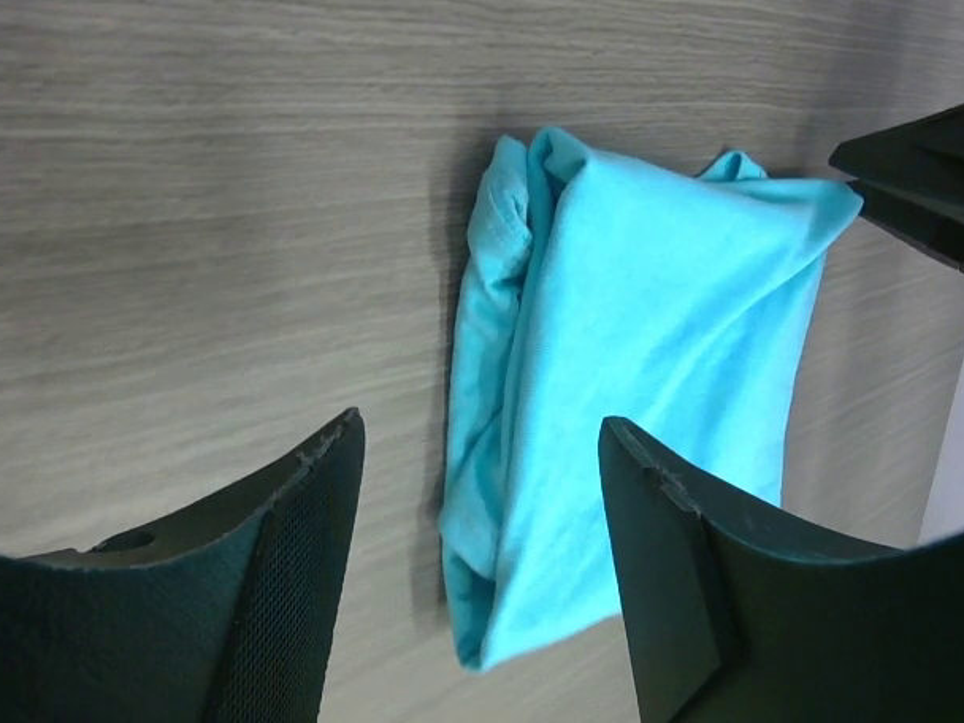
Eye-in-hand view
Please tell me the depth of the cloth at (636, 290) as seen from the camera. approx. 25.0 centimeters
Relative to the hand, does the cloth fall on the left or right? right
